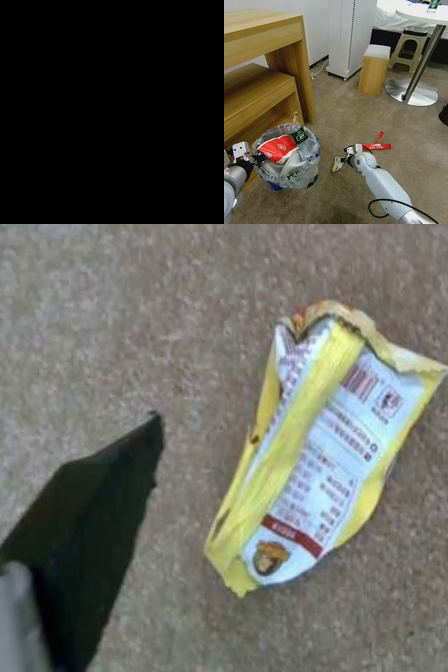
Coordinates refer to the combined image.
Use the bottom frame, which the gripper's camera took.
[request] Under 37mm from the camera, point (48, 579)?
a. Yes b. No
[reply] b.
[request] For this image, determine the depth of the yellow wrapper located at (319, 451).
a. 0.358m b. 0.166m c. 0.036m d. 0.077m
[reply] b.
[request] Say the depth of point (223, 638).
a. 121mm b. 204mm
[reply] b.
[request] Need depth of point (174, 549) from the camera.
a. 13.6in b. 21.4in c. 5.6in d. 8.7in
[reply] d.
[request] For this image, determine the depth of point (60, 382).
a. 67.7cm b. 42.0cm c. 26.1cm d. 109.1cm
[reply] c.
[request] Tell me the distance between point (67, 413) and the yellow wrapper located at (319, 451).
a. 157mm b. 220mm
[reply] a.
